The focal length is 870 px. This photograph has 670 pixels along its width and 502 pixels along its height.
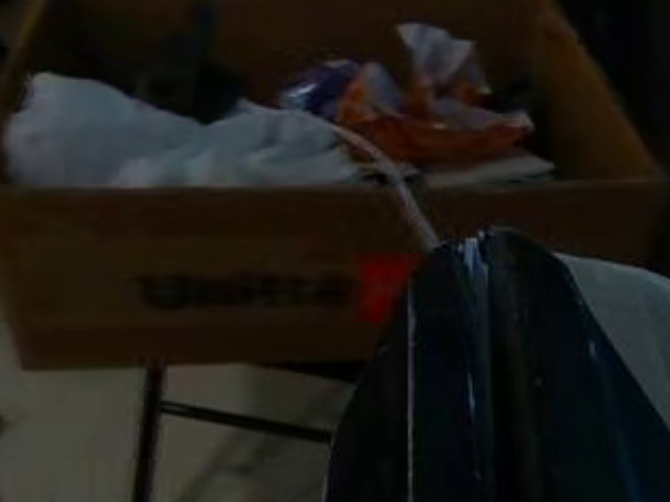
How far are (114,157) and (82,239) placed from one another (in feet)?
0.185

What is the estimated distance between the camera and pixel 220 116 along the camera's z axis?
2.104 feet

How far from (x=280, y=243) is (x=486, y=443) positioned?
49.6 centimetres

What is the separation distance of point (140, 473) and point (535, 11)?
59.7cm

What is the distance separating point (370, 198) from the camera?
545 millimetres

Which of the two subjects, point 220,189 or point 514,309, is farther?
point 220,189

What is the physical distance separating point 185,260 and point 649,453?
51.7 centimetres

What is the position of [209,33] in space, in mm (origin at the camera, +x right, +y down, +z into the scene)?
(-92, -161, 639)

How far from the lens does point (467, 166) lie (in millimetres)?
628

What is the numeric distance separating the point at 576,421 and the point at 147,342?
58.3 cm

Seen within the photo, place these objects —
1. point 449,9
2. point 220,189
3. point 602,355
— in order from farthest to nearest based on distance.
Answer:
1. point 449,9
2. point 220,189
3. point 602,355

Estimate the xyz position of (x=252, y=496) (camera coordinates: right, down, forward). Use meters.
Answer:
(-0.089, 0.268, 1.022)

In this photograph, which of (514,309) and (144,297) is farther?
(144,297)

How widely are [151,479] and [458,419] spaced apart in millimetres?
907

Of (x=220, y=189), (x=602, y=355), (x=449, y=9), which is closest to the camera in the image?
(x=602, y=355)

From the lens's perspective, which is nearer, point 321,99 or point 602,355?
point 602,355

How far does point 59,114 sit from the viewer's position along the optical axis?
569 millimetres

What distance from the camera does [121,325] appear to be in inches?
24.34

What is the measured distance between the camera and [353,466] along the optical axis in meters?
0.077

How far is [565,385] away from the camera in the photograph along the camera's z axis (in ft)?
0.247

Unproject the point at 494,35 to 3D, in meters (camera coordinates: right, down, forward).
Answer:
(0.150, -0.202, 0.795)

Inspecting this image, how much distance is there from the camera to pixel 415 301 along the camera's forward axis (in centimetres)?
8.9

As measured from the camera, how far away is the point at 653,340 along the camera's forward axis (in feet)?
0.399
